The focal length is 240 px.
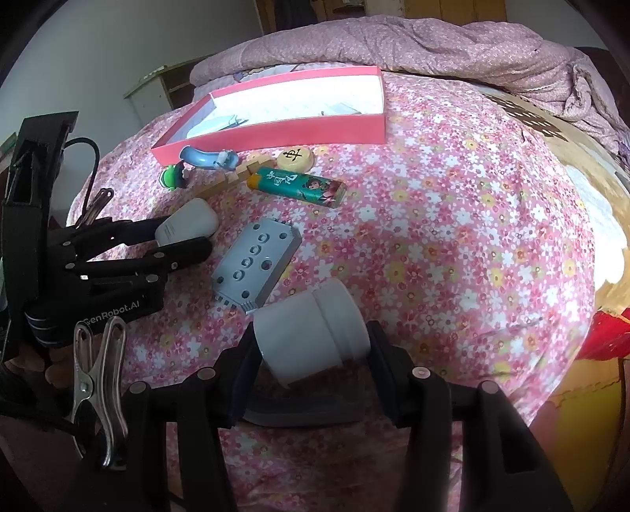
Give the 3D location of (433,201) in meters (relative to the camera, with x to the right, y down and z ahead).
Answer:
(0.085, -0.046, 0.155)

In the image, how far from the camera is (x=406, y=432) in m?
0.088

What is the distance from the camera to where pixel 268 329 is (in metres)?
0.098

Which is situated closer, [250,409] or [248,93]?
[250,409]

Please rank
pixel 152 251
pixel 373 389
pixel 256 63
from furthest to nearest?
pixel 256 63 > pixel 152 251 > pixel 373 389

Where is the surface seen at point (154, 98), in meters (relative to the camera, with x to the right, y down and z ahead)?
(-1.018, -1.054, 1.005)

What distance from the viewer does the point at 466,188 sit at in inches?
6.03

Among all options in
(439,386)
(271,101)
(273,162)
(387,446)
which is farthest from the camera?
(271,101)

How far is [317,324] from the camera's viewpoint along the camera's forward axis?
96mm

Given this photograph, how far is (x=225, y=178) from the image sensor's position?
0.649 ft

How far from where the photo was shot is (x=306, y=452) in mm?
91

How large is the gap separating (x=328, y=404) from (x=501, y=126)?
1.138ft

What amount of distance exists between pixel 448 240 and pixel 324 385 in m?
0.116

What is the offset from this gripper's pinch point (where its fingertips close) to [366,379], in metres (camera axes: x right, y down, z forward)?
(0.025, 0.022, -0.018)

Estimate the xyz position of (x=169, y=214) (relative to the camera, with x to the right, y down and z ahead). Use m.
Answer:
(-0.145, -0.050, 0.207)

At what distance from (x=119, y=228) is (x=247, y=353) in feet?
0.511

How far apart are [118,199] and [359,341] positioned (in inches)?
14.16

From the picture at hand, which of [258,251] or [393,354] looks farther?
[258,251]

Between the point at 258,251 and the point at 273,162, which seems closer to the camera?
the point at 258,251

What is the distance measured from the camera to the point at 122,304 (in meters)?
0.091

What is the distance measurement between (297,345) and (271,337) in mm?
11

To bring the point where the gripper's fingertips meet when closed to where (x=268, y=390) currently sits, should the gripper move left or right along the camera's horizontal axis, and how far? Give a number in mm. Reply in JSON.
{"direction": "left", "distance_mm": 26}

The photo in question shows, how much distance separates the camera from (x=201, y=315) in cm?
14.7

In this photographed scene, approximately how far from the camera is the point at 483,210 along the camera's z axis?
14.2 cm

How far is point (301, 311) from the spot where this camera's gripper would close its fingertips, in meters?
0.035

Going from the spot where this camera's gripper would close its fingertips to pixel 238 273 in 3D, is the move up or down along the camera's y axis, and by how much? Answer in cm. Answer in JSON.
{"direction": "up", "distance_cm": 3.1}

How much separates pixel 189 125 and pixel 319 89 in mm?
204
